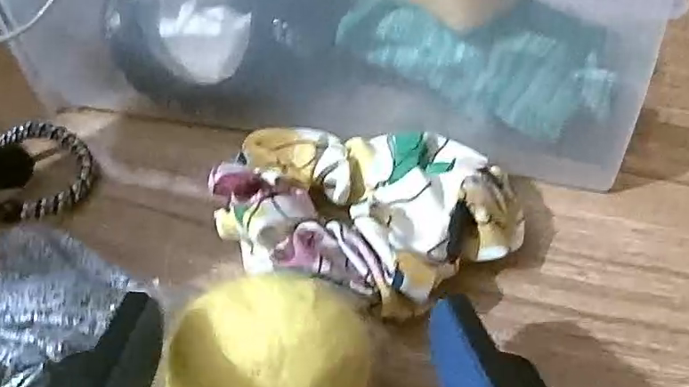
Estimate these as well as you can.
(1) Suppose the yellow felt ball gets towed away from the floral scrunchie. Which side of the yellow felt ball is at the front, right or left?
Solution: left
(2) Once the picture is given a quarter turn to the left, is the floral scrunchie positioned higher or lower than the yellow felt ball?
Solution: higher
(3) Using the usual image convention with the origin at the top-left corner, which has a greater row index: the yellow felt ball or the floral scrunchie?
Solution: the yellow felt ball
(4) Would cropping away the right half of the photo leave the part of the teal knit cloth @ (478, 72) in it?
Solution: no
